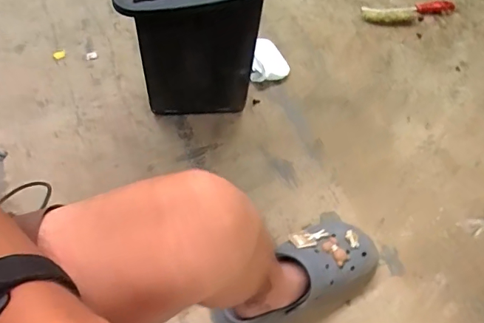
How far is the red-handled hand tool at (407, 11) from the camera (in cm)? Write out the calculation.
Edge pixels: (361, 16), (455, 7)
Real span parallel to the image plane ~ 22.8 cm
Span in pixels = sqrt((455 - 361)**2 + (16 - 7)**2) = 94 px
Focal length ~ 440 px
Distance from the camera = focal length * real span / span in pixels = 440 * 22.8 / 94 = 106.7 cm
